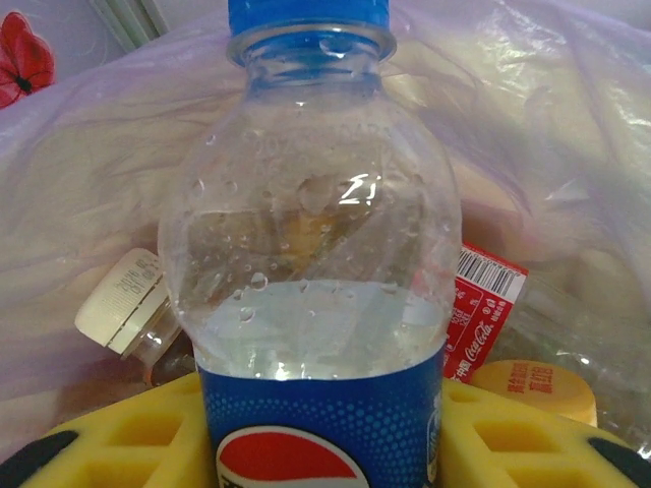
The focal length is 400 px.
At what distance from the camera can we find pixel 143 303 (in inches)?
4.64

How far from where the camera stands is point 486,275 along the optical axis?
0.440 feet

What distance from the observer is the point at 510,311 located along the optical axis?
0.456ft

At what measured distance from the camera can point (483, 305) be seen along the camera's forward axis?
0.432ft

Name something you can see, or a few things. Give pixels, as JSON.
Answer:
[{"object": "Pepsi bottle", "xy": [310, 255]}]

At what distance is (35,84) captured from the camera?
0.936 feet

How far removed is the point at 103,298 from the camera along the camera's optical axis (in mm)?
112

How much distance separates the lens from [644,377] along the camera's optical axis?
12.5 cm

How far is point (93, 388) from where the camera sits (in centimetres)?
13.5

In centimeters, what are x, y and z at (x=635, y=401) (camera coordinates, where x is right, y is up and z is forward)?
(9.8, -5.0, 12.6)

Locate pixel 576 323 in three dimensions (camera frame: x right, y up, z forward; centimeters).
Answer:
(8.5, -2.7, 13.5)
